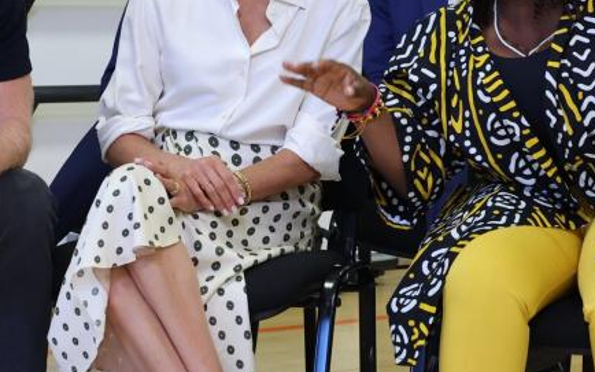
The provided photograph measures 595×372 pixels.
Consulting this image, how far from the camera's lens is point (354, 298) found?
18.2ft

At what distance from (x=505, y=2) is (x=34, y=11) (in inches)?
96.7

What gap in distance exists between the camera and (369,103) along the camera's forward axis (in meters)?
2.84

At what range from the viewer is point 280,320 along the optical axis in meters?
5.11

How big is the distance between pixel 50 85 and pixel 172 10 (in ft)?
6.36

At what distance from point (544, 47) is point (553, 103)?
0.11m

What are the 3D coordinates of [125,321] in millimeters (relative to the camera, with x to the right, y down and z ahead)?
(-298, 235, 2806)

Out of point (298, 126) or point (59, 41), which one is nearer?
point (298, 126)

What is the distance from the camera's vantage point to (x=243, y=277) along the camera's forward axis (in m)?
2.92

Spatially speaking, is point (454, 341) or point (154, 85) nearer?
point (454, 341)

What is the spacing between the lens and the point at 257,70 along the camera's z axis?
317 cm

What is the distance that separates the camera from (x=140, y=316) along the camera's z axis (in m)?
2.80

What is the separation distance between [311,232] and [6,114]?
0.64 meters

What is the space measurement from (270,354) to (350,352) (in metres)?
0.23

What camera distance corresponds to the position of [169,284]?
9.21 ft

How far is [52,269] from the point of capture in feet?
9.71

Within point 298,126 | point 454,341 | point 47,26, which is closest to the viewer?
point 454,341

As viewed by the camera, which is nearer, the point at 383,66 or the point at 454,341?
the point at 454,341

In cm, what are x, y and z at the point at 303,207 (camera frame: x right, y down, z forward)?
(1, 4, 316)

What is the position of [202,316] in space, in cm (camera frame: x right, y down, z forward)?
(-17, 23, 282)

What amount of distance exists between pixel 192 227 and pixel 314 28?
20.4 inches

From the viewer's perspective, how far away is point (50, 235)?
2.90 meters

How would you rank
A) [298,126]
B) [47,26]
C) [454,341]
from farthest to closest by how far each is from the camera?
[47,26] → [298,126] → [454,341]
